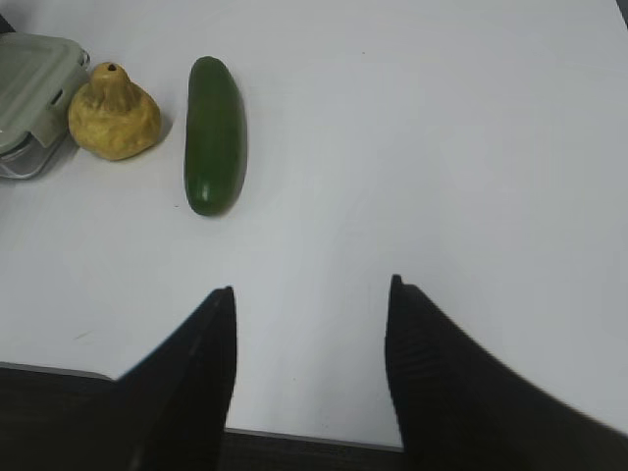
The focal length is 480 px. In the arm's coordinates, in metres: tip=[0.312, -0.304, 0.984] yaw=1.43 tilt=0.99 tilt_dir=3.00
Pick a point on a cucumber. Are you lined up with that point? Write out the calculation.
Cucumber: pixel (214, 171)
Spot straight below the gripper: (308, 443)
Gap right in the picture ≈ -0.072 m
Gap up in the picture ≈ 0.196 m
Picture right, in the arm's axes = (cos(yaw), sin(yaw)) = (cos(1.43), sin(1.43)) = (0.140, 0.990)
Picture up, in the arm's axes = (-sin(yaw), cos(yaw)) = (-0.990, 0.140)
Move = gap right · picture right + gap up · picture up = -0.072 · (0.140, 0.990) + 0.196 · (-0.990, 0.140) = (-0.204, -0.044) m
Goal = tip + move = (0.312, -0.304) + (-0.204, -0.044) = (0.108, -0.348) m
Length of the move = √((-0.204)² + (-0.044)²) = 0.209 m
Lined up (within 0.02 m)? 0.209 ≥ 0.02, so no
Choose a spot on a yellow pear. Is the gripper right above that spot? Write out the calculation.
Yellow pear: pixel (114, 118)
Spot straight below the gripper: (308, 443)
Gap right in the picture ≈ -0.155 m
Gap up in the picture ≈ 0.242 m
Picture right, in the arm's axes = (cos(yaw), sin(yaw)) = (cos(1.43), sin(1.43)) = (0.140, 0.990)
Picture up, in the arm's axes = (-sin(yaw), cos(yaw)) = (-0.990, 0.140)
Move = gap right · picture right + gap up · picture up = -0.155 · (0.140, 0.990) + 0.242 · (-0.990, 0.140) = (-0.261, -0.120) m
Goal = tip + move = (0.312, -0.304) + (-0.261, -0.120) = (0.051, -0.424) m
Length of the move = √((-0.261)² + (-0.120)²) = 0.287 m
Lined up (within 0.02 m)? 0.287 ≥ 0.02, so no
